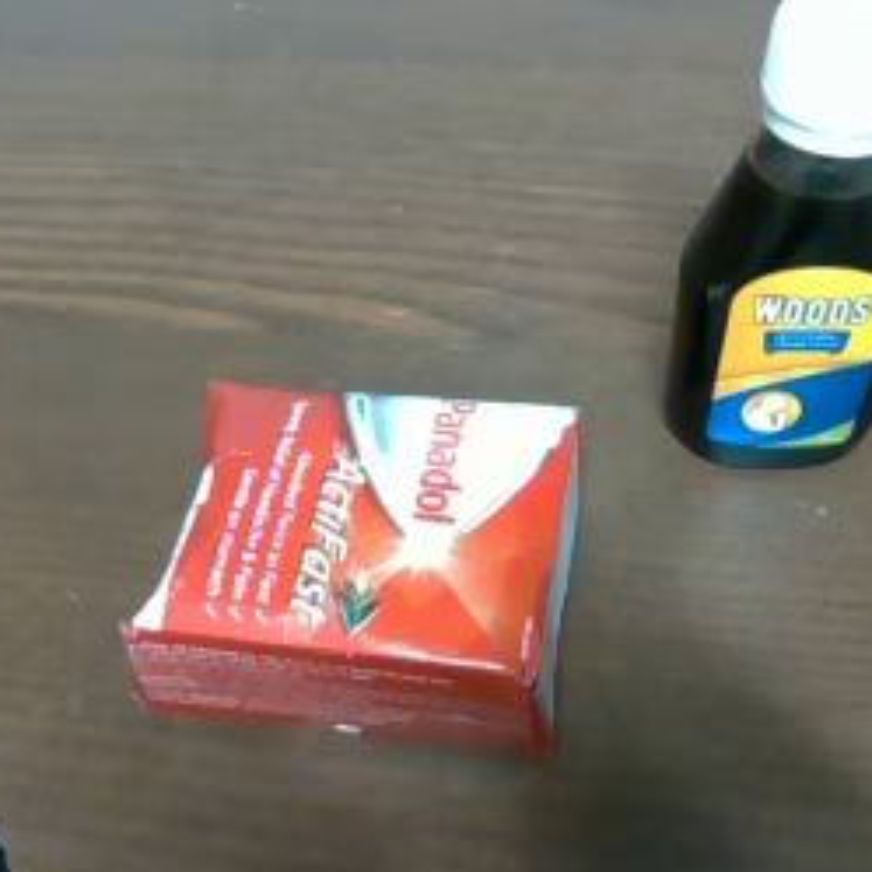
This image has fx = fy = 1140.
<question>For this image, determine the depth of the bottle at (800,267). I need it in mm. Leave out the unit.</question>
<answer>234</answer>
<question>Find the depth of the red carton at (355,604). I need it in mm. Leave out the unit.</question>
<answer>219</answer>
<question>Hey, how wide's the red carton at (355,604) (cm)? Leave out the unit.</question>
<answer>8</answer>
